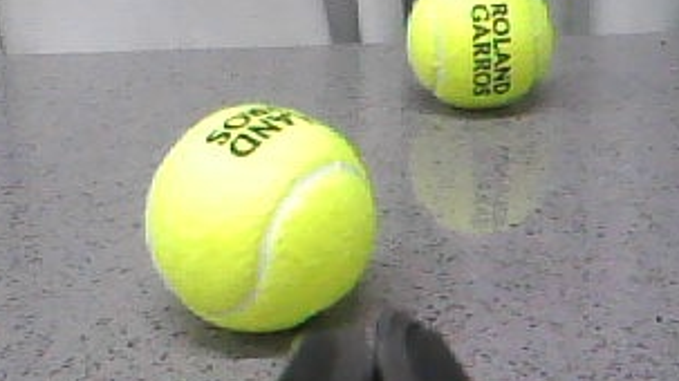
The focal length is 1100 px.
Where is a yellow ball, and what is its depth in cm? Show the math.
Position in the image: (263, 218)
Edges: (144, 218), (377, 218)
Apparent span = 377 − 144 = 233 px
Physical span ≈ 6.8 cm
Distance from the camera = focal length × physical span / apparent span = 1100 × 6.8 / 233 = 32.1 cm
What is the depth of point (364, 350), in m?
0.115
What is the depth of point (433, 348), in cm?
11.0
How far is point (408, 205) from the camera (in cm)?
42.8
